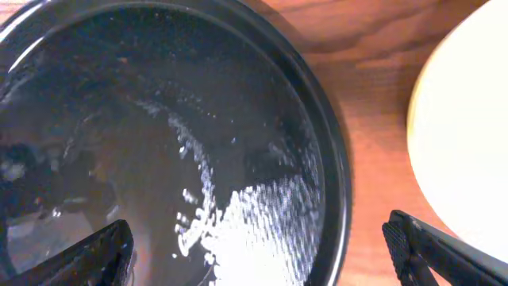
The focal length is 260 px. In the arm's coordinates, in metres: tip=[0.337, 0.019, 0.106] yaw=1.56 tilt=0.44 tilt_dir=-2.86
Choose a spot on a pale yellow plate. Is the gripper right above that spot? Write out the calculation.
Pale yellow plate: pixel (469, 136)
Spot straight below the gripper: (271, 183)
Gap right in the image ≈ 0.144 m
Gap up in the image ≈ 0.040 m
Image right, in the arm's axes = (cos(yaw), sin(yaw)) = (cos(1.56), sin(1.56)) = (0.011, 1.000)
Image up, in the arm's axes = (-sin(yaw), cos(yaw)) = (-1.000, 0.011)
Move = gap right · image right + gap up · image up = 0.144 · (0.011, 1.000) + 0.040 · (-1.000, 0.011) = (-0.038, 0.144) m
New position = tip + move = (0.337, 0.019) + (-0.038, 0.144) = (0.299, 0.163) m
Length of the move = √((-0.038)² + 0.144²) = 0.149 m
Lined up (within 0.02 m)? 0.149 ≥ 0.02, so no
